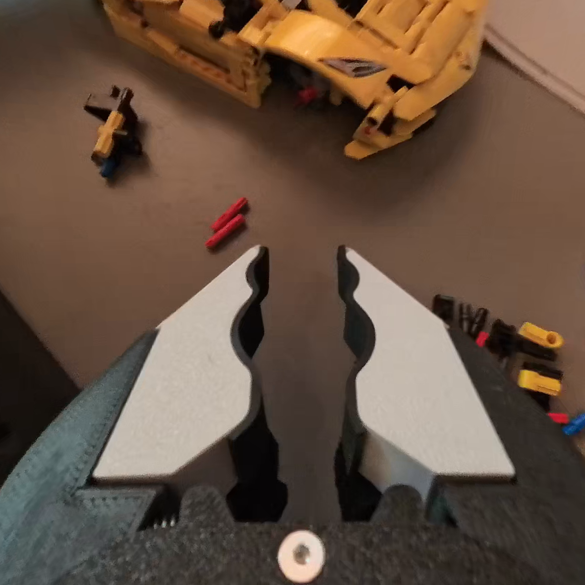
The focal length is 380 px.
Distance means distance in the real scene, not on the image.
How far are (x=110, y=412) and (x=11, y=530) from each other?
0.022 metres

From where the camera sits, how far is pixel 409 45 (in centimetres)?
18.0

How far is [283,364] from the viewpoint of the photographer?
180 millimetres

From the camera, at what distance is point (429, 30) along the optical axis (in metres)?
0.182

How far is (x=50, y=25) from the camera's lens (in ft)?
0.788

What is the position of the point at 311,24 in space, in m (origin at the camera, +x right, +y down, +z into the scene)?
(0.010, -0.120, 0.171)

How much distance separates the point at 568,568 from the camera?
5.0 centimetres

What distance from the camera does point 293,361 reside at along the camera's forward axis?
180 mm

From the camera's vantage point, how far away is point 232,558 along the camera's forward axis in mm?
50

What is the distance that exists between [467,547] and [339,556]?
1.7 cm

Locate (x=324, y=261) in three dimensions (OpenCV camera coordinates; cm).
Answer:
(1.8, -1.5, 19.3)

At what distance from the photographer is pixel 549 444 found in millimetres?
66

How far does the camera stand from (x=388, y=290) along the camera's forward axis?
0.353 ft

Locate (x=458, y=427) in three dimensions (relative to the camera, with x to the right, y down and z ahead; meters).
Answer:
(0.031, 0.025, 0.069)
